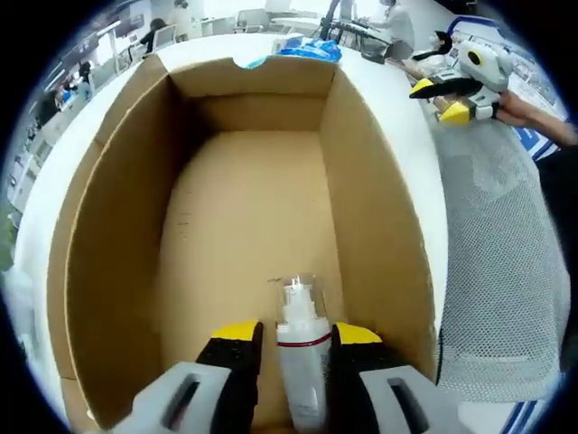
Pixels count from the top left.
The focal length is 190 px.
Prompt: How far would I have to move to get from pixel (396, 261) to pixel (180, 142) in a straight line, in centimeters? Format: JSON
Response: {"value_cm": 20.4}

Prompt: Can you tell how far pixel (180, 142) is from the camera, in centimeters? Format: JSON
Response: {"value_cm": 14.6}

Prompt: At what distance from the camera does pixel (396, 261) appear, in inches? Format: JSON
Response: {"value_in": 3.0}

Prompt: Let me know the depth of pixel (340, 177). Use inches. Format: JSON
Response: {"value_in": 5.4}

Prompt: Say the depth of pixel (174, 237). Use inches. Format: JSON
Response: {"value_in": 5.3}

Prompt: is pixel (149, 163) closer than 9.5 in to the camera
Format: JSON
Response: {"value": true}

